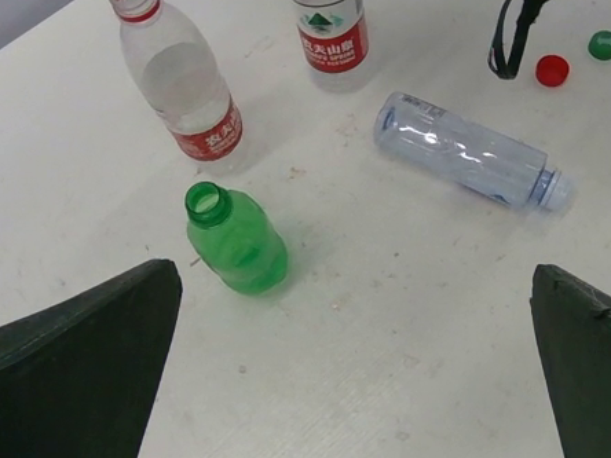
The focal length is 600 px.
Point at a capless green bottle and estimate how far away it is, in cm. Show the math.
Position in the image: (237, 241)
Endpoints: (201, 257), (265, 215)
Size in pixels = sqrt((265 - 201)^2 + (257 - 215)^2) = 77 px
True size: about 5.6 cm
Depth = focal length * true size / size in pixels = 600 * 5.6 / 77 = 43.6 cm
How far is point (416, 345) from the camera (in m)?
0.508
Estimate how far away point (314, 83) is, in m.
0.616
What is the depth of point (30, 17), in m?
0.663
